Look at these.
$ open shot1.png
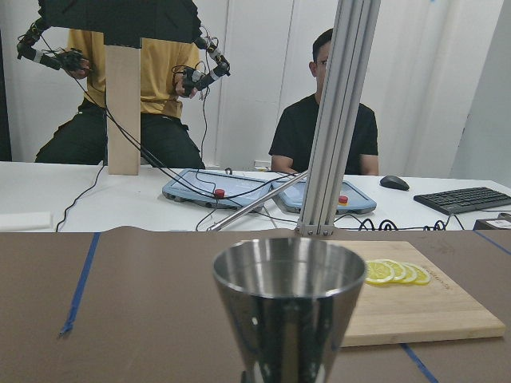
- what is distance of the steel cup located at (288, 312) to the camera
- 178mm.
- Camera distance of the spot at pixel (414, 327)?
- 474mm.
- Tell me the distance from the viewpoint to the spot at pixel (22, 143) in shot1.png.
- 2245mm.
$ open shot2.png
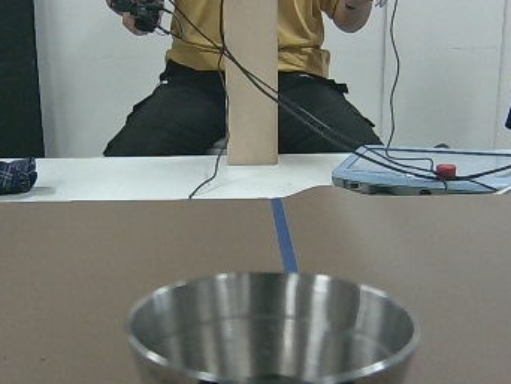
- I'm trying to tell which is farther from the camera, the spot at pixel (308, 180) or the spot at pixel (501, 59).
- The spot at pixel (501, 59).
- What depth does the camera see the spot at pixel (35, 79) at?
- 2336mm.
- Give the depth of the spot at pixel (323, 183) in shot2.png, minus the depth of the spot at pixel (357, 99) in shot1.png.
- 517mm.
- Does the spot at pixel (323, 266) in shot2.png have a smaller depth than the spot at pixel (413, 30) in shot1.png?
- Yes.
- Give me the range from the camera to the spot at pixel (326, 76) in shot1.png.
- 620mm.
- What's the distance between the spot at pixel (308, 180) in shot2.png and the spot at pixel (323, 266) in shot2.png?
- 676mm.
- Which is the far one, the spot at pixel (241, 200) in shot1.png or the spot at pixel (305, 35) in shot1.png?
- The spot at pixel (305, 35) in shot1.png.
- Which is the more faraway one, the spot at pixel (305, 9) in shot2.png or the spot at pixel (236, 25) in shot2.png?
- The spot at pixel (305, 9) in shot2.png.
